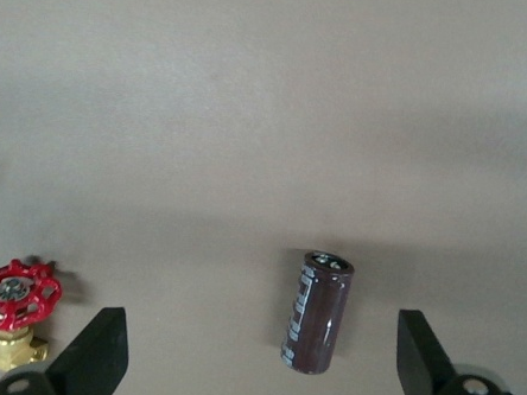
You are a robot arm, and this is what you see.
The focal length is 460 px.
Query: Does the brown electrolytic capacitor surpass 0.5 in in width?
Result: yes
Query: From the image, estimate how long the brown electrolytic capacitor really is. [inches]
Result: 2.6
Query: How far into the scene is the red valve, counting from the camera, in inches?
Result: 10.3
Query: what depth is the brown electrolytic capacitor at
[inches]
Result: 9.8
